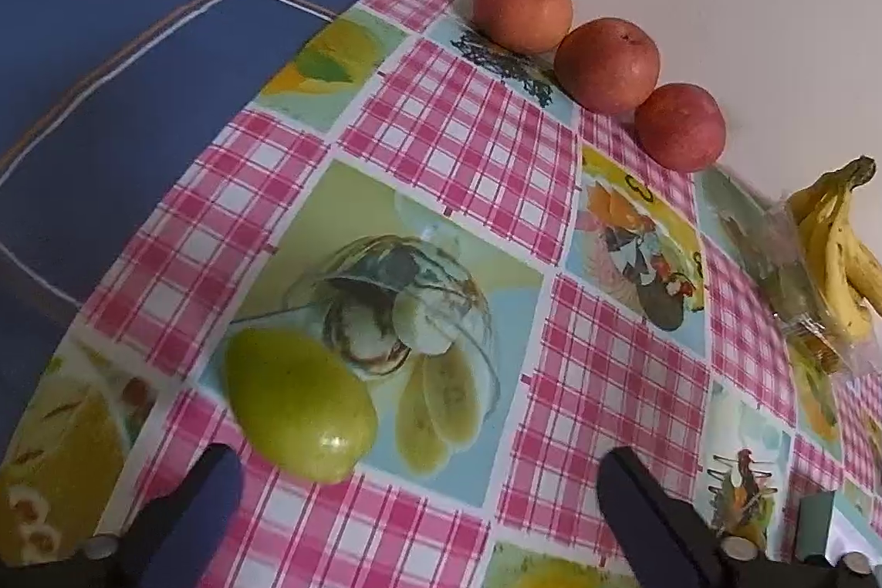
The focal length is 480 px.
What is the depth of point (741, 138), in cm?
35.8
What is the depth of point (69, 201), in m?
0.148
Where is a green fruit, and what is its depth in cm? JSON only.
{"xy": [299, 406], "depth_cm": 12.7}
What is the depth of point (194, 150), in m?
0.178
